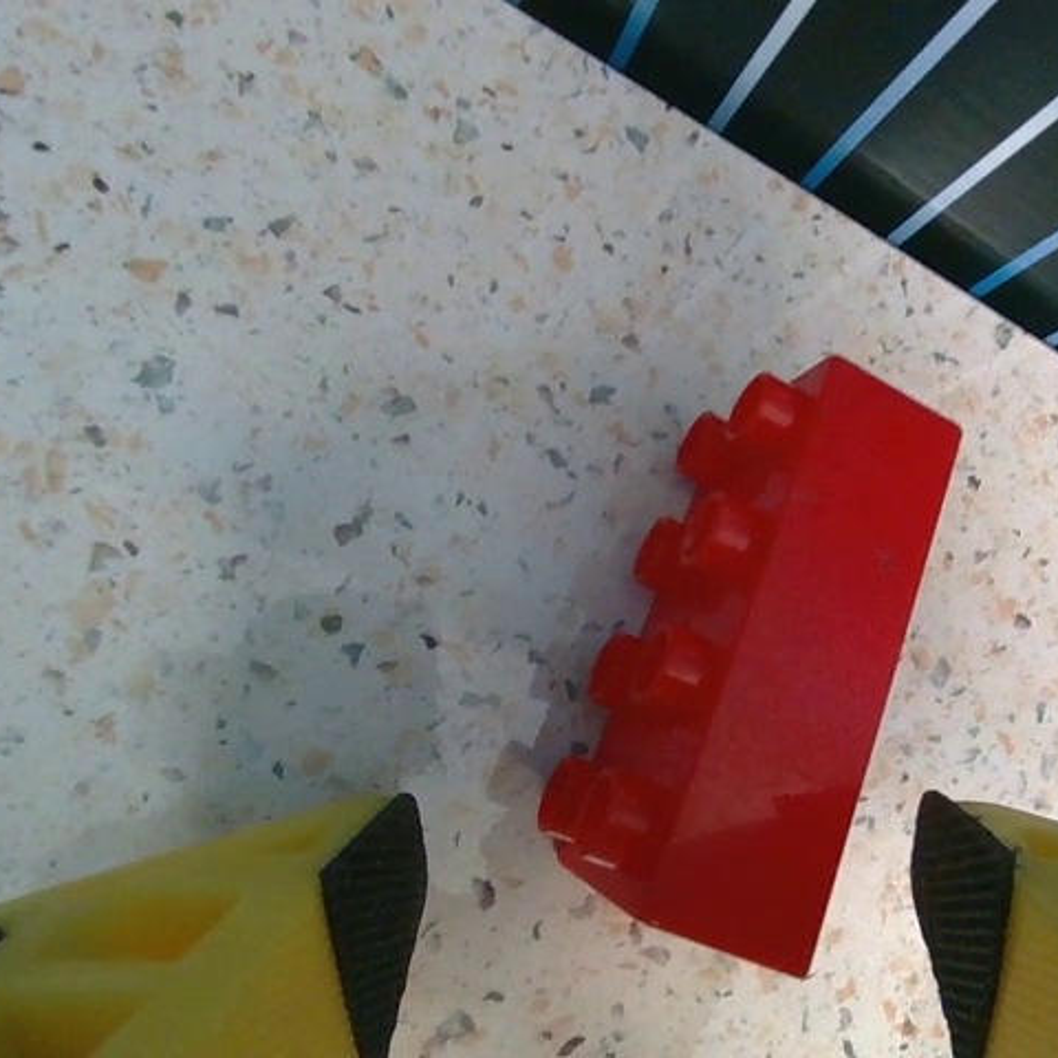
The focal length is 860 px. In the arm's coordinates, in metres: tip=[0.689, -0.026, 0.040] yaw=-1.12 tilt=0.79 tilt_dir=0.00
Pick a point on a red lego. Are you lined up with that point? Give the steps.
Red lego: pixel (770, 664)
Going straight down, the gripper lands at: (670, 843)
Gap right in the image: about 0.008 m
Gap up in the image: about 0.019 m
Image right, in the arm's axes = (cos(yaw), sin(yaw)) = (cos(-1.12), sin(-1.12)) = (0.436, -0.900)
Image up, in the arm's axes = (-sin(yaw), cos(yaw)) = (0.900, 0.436)
Move = gap right * image right + gap up * image up = 0.008 * (0.436, -0.900) + 0.019 * (0.900, 0.436) = (0.021, 0.001) m
Goal = tip + move = (0.689, -0.026) + (0.021, 0.001) = (0.710, -0.025) m
Distance to move = sqrt(0.021^2 + 0.001^2) = 0.021 m
Lined up (within 0.02 m)? 0.021 >= 0.02, so no
